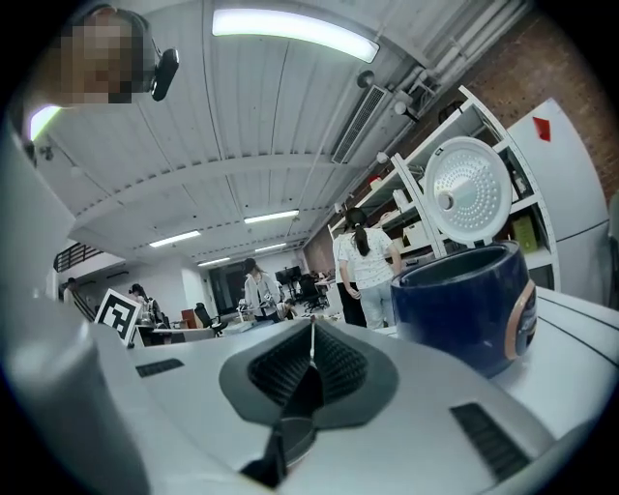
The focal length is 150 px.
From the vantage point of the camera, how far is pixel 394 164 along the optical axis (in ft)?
4.437

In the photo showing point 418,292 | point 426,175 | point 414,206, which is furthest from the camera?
point 414,206

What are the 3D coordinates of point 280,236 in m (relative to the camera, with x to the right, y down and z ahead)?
(-1.156, -0.441, 5.185)

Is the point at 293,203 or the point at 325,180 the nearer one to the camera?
the point at 325,180

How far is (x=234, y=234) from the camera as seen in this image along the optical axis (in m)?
4.025

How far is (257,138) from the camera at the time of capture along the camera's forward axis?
156.8 centimetres

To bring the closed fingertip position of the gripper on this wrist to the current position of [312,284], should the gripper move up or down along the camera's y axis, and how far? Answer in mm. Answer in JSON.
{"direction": "down", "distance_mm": 1089}

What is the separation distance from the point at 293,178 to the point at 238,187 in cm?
102.8

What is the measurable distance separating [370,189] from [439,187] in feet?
8.094

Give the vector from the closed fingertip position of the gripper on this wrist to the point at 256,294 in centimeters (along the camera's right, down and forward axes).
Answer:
(-72.5, 54.5, 168.1)

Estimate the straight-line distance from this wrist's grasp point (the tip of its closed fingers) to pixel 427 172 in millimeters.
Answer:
509

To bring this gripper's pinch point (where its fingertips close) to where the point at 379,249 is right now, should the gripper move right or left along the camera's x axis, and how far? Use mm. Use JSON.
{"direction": "right", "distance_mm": 605}

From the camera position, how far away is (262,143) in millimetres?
1667

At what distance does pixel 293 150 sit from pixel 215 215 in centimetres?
219.9

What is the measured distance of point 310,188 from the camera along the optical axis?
3.081 m

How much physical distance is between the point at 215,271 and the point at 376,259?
558.9cm

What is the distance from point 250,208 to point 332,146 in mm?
2149

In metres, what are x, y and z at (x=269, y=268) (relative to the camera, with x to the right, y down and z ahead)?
(-1.597, 0.724, 5.194)

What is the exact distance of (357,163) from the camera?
216.6cm

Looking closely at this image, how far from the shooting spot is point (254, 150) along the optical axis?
1.731 meters

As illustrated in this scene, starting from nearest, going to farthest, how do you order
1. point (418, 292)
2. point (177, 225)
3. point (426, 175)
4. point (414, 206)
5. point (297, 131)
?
point (418, 292), point (426, 175), point (414, 206), point (297, 131), point (177, 225)

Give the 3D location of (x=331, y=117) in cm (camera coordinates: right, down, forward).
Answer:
(24.0, -172.5, 152.9)

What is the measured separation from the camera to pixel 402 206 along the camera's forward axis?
1.412 metres

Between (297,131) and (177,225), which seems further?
(177,225)

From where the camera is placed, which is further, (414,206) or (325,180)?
(325,180)

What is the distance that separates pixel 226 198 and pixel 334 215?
106.26 inches

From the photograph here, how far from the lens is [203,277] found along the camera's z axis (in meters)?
4.788
